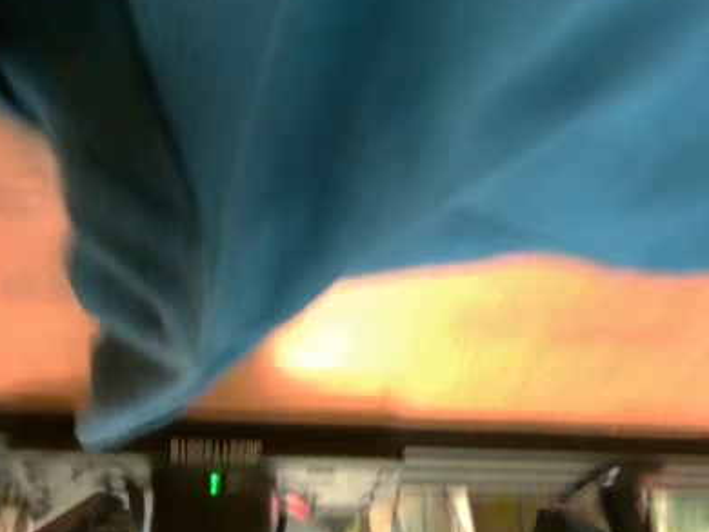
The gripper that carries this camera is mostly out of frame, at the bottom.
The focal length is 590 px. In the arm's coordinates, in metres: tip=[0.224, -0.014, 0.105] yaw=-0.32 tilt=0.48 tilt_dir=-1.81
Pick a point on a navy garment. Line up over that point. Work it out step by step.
Navy garment: at (309, 135)
Spot straight below the gripper: (317, 126)
Gap right in the image ≈ -0.002 m
Gap up in the image ≈ -0.003 m
Image right, in the arm's axes = (cos(yaw), sin(yaw)) = (cos(-0.32), sin(-0.32)) = (0.949, -0.315)
Image up, in the arm's axes = (-sin(yaw), cos(yaw)) = (0.315, 0.949)
Move = gap right · image right + gap up · image up = -0.002 · (0.949, -0.315) + (-0.003) · (0.315, 0.949) = (-0.003, -0.002) m
Goal = tip + move = (0.224, -0.014) + (-0.003, -0.002) = (0.221, -0.016) m
Distance to move = √((-0.003)² + (-0.002)²) = 0.004 m
Lined up already (within 0.02 m)? 0.004 < 0.02, so yes
